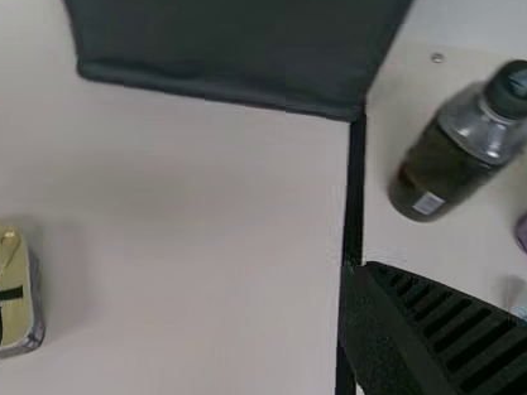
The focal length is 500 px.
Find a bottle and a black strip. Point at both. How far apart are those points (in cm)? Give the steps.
Bottle: pixel (484, 126), depth: about 36.6 cm
Black strip: pixel (354, 201), depth: about 48.9 cm
Offset across the image: about 7.6 cm
Depth offset = 48.9 - 36.6 = 12.3 cm
Total distance = sqrt(offset across the image^2 + depth offset^2) = sqrt(7.6^2 + 12.3^2) = 14.5 cm
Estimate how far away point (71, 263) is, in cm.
44.5
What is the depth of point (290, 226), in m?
0.473
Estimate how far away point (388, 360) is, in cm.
8.8
